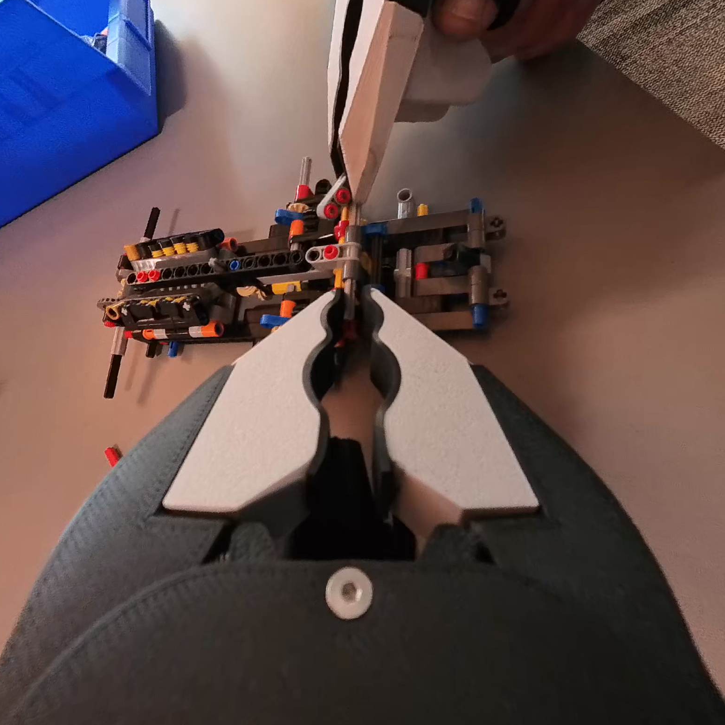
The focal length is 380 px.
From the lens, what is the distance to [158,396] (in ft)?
0.67

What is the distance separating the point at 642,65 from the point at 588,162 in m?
1.25

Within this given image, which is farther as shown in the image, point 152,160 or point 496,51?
point 152,160

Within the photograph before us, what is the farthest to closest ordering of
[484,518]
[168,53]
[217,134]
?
[168,53] → [217,134] → [484,518]

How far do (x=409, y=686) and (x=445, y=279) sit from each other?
0.13 meters

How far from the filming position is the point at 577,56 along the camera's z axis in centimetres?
17.8

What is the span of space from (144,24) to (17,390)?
0.980 feet

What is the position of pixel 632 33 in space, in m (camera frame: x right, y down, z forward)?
(0.758, -0.924, 0.999)

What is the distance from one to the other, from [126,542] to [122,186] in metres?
0.31

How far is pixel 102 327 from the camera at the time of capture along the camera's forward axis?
236mm

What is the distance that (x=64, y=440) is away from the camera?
8.62 inches

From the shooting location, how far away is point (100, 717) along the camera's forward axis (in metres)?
0.04

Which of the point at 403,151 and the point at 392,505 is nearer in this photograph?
the point at 392,505

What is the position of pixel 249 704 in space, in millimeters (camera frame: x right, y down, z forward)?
(-12, 37, 43)

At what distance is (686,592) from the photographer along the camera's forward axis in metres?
0.12

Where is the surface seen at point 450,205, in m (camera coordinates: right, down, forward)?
(0.043, -0.077, 0.179)

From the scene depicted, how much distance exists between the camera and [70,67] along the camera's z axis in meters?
0.22

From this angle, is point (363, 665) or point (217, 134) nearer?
point (363, 665)

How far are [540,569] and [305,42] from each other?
0.33 metres

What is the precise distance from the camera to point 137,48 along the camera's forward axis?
254mm

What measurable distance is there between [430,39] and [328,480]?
0.17m

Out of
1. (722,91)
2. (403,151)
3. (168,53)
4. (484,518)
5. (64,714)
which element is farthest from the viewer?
(722,91)

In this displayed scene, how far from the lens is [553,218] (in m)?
0.16
